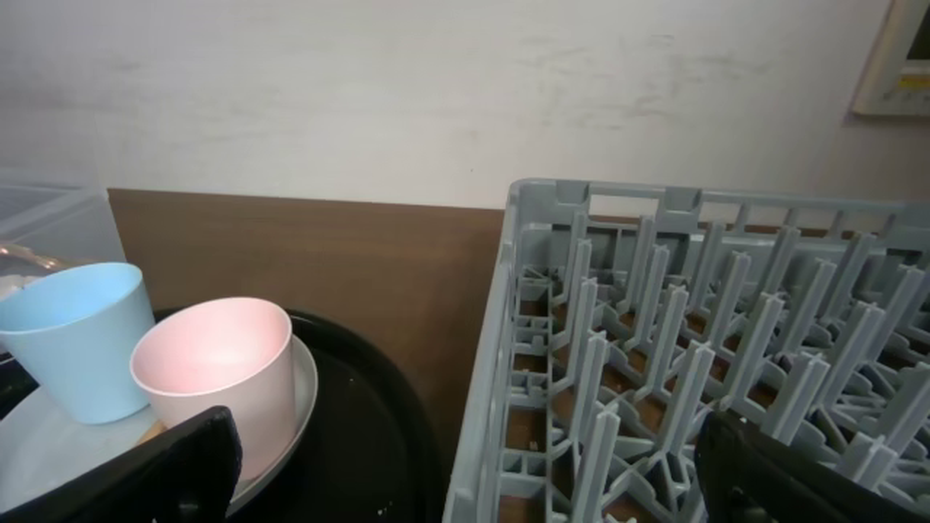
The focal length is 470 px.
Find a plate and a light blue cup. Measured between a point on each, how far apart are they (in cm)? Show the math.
Plate: pixel (53, 448), depth: about 28.6 cm
Light blue cup: pixel (82, 361), depth: about 26.5 cm
Offset across the image: about 6.7 cm
Depth offset = 28.6 - 26.5 = 2.1 cm
Straight-line distance = sqrt(offset across the image^2 + depth offset^2) = sqrt(6.7^2 + 2.1^2) = 7.0 cm
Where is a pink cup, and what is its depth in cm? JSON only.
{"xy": [211, 356], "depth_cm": 27.6}
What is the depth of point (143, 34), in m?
0.578
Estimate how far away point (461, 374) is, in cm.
35.6
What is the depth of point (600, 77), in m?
0.532
